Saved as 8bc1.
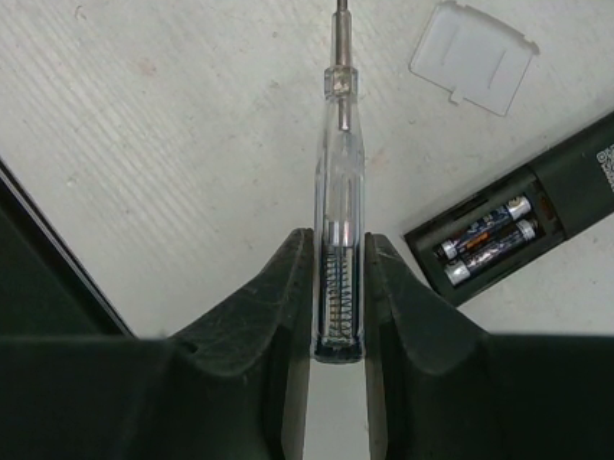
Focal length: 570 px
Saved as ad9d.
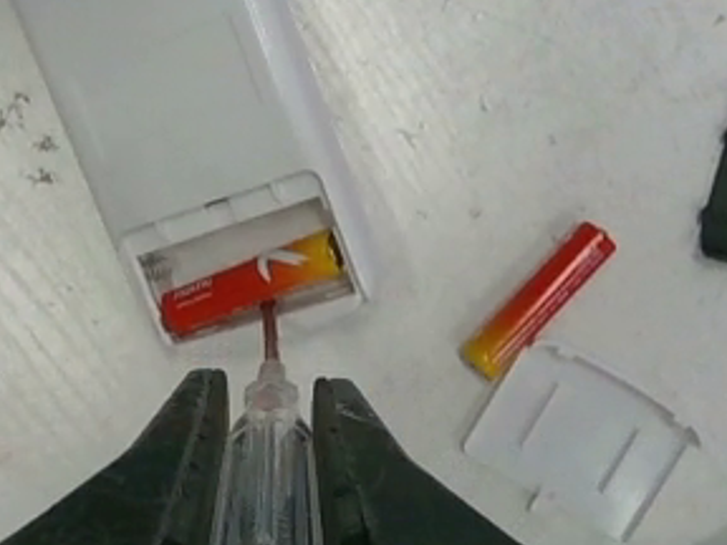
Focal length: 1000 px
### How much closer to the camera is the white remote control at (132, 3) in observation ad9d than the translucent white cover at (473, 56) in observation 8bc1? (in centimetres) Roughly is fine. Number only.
5

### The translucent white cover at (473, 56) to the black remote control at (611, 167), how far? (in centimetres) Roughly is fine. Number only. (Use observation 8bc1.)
8

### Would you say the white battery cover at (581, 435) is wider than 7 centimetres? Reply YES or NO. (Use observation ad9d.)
NO

